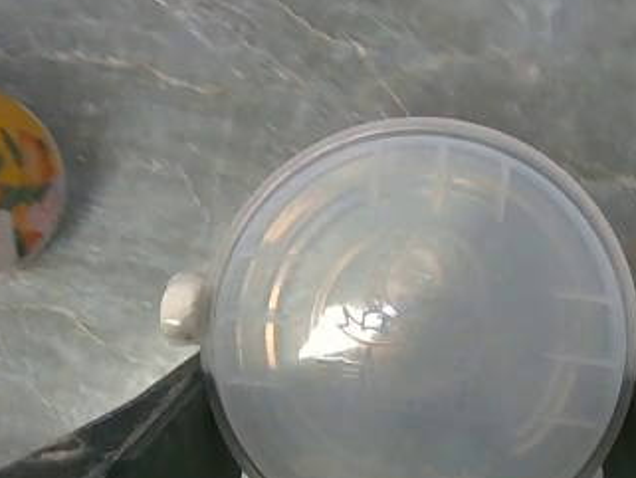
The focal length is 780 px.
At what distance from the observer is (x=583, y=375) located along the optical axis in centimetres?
11.4

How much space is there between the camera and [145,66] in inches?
10.30

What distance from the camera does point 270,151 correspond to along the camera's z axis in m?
0.26

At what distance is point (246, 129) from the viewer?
260 millimetres

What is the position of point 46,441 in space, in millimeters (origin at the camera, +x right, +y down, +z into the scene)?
(-86, 65, 260)

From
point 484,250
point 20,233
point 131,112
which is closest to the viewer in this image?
point 484,250

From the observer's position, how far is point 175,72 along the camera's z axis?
261 millimetres

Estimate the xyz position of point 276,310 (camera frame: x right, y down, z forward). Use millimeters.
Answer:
(-6, 11, 122)

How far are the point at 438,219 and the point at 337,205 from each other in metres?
0.02

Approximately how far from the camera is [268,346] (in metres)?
0.12

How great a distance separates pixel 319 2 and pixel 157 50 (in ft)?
0.18

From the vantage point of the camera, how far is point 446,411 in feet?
0.38

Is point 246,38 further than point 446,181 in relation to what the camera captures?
Yes

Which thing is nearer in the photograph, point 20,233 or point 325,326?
point 325,326

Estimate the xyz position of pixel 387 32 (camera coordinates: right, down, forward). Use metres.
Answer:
(0.023, -0.069, 0.258)

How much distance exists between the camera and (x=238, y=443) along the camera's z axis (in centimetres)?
12.2

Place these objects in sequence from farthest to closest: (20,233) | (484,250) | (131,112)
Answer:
1. (131,112)
2. (20,233)
3. (484,250)

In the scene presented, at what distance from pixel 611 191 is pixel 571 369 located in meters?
0.16

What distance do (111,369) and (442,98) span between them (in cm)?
13.9

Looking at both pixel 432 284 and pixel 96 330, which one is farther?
pixel 96 330

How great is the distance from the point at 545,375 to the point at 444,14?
17.3 cm

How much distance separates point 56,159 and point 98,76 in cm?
3.1

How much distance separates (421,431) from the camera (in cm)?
11.7
